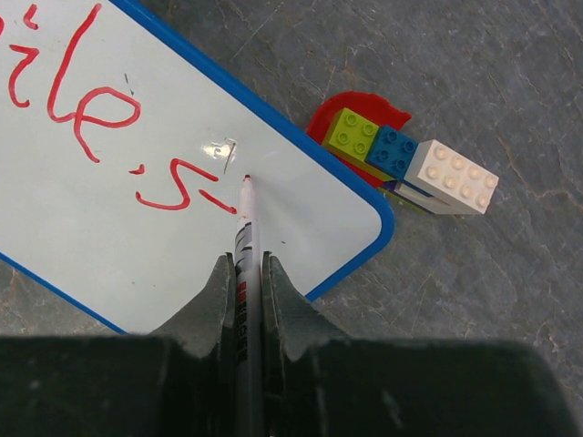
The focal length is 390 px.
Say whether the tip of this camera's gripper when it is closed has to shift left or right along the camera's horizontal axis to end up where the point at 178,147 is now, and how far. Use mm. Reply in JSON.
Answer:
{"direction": "left", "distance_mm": 40}

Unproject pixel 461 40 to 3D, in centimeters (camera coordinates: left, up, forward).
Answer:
(-16.3, 17.2, 39.5)

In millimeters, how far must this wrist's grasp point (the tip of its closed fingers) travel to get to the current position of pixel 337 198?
63

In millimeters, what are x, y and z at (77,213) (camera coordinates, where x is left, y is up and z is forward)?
(128, 3, 225)

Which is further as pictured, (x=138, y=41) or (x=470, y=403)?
(x=138, y=41)

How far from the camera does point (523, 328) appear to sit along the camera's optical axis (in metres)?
0.421

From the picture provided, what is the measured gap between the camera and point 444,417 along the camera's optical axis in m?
0.032

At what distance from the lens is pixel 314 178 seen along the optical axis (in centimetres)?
18.8

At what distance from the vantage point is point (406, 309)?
15.03 inches

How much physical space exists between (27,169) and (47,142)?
0.027 meters

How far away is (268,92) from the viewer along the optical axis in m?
0.339

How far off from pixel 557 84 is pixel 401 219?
0.225 meters

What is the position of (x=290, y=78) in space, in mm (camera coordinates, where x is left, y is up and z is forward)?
(2, 122, 345)

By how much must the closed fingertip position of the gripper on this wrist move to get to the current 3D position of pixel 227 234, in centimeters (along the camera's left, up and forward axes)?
(2.1, 0.9, 6.7)

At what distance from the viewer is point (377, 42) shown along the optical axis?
36.9 centimetres

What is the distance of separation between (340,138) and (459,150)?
0.505 feet

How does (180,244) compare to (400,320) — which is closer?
(180,244)

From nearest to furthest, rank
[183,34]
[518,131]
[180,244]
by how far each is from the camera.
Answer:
[180,244] < [183,34] < [518,131]

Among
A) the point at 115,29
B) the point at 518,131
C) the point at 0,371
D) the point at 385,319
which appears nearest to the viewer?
the point at 0,371

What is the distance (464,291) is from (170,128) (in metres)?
0.332

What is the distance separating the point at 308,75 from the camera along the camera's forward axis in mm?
350

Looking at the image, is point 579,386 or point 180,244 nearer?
point 180,244

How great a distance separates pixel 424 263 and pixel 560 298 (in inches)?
6.51

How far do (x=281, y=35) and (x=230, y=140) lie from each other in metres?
0.202

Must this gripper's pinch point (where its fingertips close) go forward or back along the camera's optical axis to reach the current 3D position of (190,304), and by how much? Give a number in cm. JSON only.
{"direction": "back", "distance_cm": 5.6}

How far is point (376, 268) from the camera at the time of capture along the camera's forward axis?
0.372 m

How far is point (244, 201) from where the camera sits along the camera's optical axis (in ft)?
0.555
